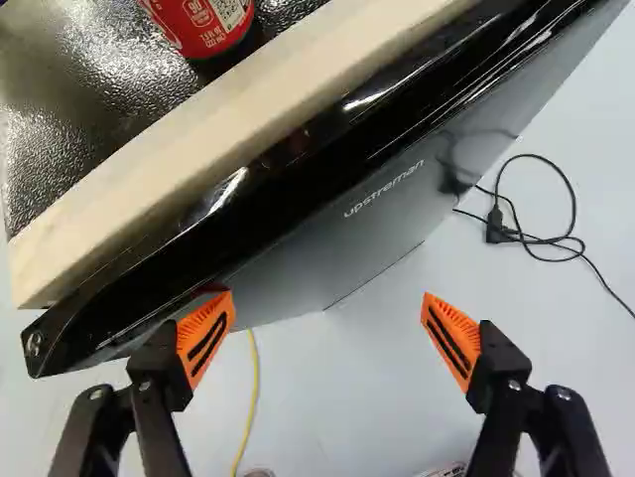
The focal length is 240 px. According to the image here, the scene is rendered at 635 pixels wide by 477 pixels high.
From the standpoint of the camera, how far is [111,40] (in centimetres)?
18.1

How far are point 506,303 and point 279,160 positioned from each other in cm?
94.5

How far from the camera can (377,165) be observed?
0.499 ft

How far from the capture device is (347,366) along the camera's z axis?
82.8 cm

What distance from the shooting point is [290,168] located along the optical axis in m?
0.137

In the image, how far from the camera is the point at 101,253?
0.140 m

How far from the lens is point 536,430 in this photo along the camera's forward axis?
4.10 inches

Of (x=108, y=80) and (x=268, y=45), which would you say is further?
(x=108, y=80)

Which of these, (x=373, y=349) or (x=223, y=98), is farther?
(x=373, y=349)

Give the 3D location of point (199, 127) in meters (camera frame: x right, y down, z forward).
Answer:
(-0.076, -0.071, 0.140)

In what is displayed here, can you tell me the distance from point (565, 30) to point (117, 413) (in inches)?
12.98

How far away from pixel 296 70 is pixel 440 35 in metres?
0.086

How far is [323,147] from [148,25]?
0.598 ft

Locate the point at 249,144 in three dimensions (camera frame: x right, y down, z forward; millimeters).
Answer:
(-44, -59, 135)

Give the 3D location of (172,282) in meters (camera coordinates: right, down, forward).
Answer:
(-0.100, 0.023, 0.153)

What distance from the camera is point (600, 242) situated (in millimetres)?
780

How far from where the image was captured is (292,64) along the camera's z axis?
13.7 cm

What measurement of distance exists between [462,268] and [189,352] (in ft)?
2.977

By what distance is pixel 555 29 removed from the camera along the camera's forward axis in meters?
0.142

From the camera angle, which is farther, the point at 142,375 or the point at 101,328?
the point at 101,328

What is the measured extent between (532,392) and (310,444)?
3.045 ft

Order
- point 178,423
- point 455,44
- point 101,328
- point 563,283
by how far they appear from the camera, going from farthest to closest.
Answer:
point 178,423, point 563,283, point 101,328, point 455,44

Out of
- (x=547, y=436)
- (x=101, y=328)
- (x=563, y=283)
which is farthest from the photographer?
(x=563, y=283)
